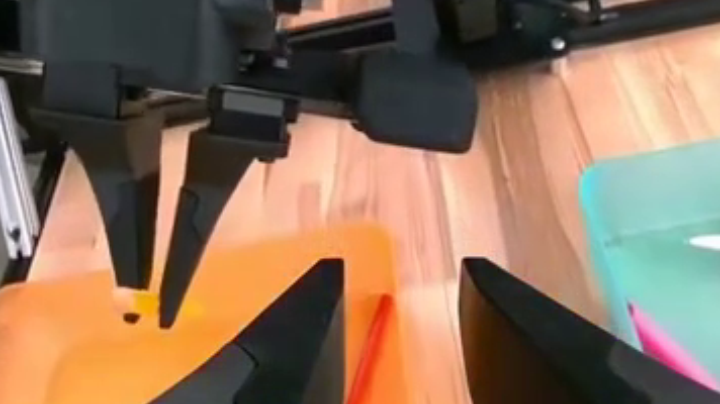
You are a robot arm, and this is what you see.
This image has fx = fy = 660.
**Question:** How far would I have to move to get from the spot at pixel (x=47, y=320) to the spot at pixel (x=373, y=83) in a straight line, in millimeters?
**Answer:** Approx. 321 mm.

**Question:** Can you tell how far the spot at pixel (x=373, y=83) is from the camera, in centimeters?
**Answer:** Approx. 19.9 cm.

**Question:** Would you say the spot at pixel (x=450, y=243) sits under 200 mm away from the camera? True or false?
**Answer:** False.

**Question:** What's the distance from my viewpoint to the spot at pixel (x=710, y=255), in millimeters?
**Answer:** Approx. 381 mm.

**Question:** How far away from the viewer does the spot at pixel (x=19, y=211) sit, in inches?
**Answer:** Approx. 19.8 in.

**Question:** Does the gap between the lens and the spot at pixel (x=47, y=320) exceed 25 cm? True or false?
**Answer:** True.

